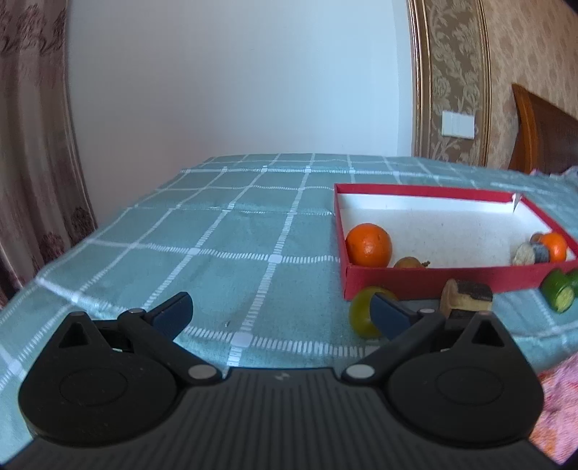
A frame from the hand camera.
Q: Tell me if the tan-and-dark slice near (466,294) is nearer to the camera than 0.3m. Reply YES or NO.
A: YES
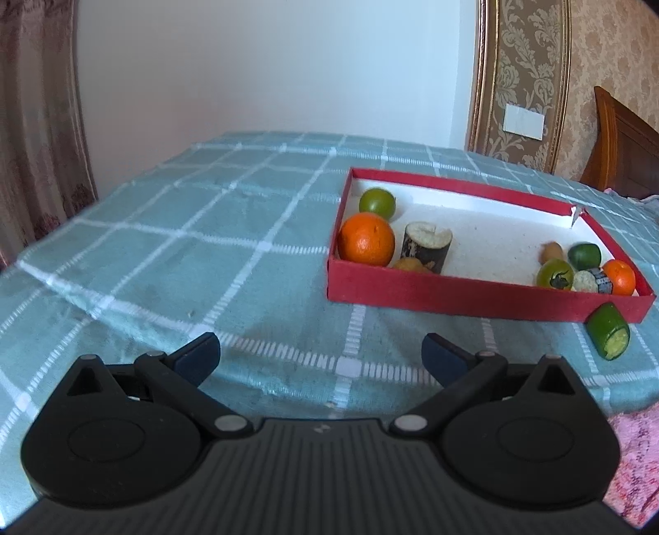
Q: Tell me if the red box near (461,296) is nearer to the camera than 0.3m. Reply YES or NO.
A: YES
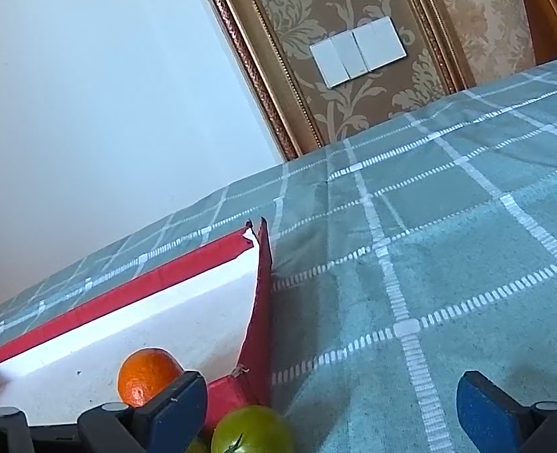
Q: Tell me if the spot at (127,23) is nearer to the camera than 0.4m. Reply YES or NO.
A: NO
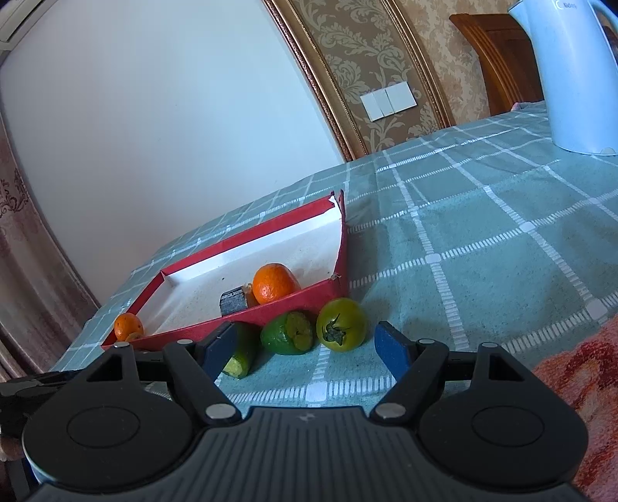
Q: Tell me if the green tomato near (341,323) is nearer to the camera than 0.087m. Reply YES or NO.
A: NO
